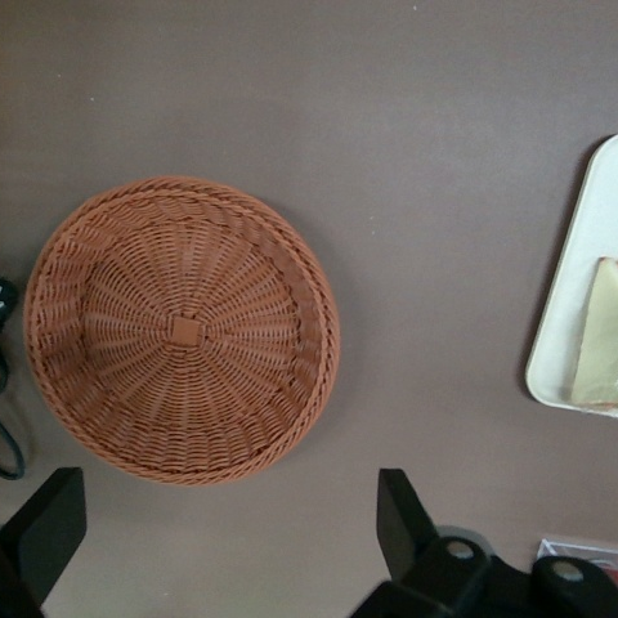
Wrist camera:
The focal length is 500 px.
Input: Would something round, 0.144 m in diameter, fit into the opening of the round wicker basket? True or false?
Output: True.
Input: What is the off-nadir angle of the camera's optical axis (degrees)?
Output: 13
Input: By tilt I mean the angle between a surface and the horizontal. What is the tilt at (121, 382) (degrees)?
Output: 3
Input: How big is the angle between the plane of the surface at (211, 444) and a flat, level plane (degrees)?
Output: 57
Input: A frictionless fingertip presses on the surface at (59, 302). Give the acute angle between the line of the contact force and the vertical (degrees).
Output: 59
